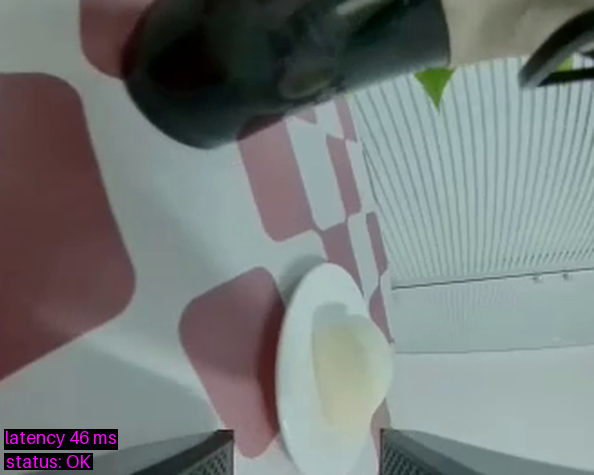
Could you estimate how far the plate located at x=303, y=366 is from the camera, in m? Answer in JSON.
{"value_m": 0.144}

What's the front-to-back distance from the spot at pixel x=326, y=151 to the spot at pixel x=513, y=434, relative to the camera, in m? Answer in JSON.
{"value_m": 0.928}

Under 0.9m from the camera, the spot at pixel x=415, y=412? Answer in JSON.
{"value": false}

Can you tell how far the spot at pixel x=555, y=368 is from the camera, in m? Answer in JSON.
{"value_m": 1.240}

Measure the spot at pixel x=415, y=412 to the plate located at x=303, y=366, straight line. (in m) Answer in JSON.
{"value_m": 2.098}

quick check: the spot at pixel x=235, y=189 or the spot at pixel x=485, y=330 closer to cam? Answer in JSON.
{"value": "spot at pixel x=235, y=189"}

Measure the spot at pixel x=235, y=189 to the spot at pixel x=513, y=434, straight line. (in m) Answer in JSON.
{"value_m": 2.232}

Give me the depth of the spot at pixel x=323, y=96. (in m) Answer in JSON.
{"value_m": 0.098}

